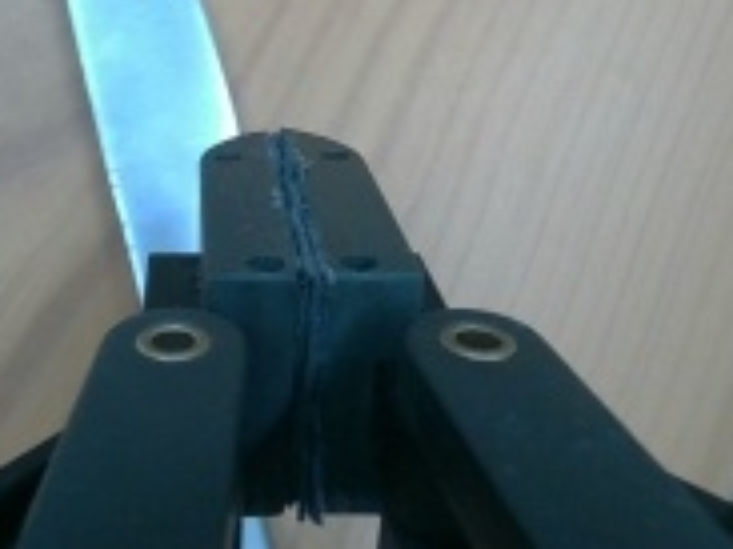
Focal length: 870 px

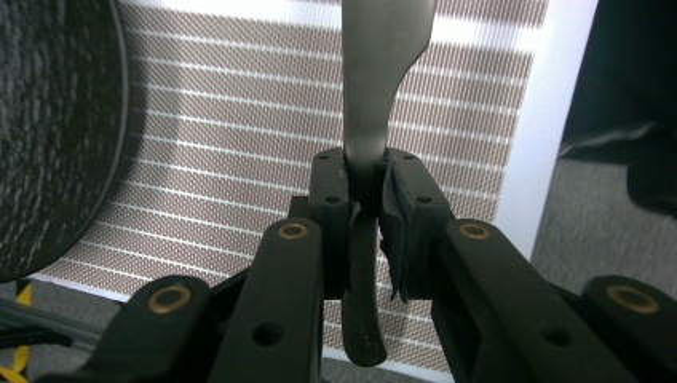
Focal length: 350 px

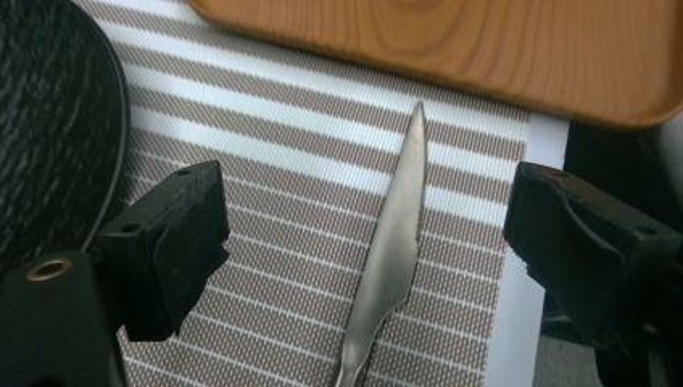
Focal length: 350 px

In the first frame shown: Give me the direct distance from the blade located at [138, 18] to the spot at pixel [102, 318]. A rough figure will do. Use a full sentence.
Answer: The real-world distance between the blade located at [138, 18] and the spot at pixel [102, 318] is approximately 5 centimeters.
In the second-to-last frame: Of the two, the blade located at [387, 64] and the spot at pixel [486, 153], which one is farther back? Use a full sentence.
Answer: When the blade located at [387, 64] and the spot at pixel [486, 153] are compared by camera distance, the farther is the spot at pixel [486, 153].
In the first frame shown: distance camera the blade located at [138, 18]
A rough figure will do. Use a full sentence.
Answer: From where the picture was taken, the blade located at [138, 18] is about 13 centimeters away.
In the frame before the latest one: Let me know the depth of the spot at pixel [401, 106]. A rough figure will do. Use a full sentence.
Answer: From where the picture was taken, the spot at pixel [401, 106] is about 16 centimeters away.
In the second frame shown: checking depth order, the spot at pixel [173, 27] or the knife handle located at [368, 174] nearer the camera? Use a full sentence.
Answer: Between the spot at pixel [173, 27] and the knife handle located at [368, 174], the one that comes first in depth is the knife handle located at [368, 174].
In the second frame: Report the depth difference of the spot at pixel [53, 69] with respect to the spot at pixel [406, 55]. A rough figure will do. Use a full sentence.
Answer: The spot at pixel [53, 69] is more remote from the camera than the spot at pixel [406, 55] by 8 centimeters.
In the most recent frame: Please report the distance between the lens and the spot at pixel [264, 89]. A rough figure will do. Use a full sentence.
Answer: As far as I can tell, the spot at pixel [264, 89] is 18 centimeters from the camera.
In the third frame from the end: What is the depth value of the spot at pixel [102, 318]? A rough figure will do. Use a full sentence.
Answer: Seen from the camera, the spot at pixel [102, 318] lies at a depth of 13 centimeters.
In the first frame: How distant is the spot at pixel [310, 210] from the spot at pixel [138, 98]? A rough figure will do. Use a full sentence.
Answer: The estimated distance from the spot at pixel [310, 210] to the spot at pixel [138, 98] is 6 centimeters.
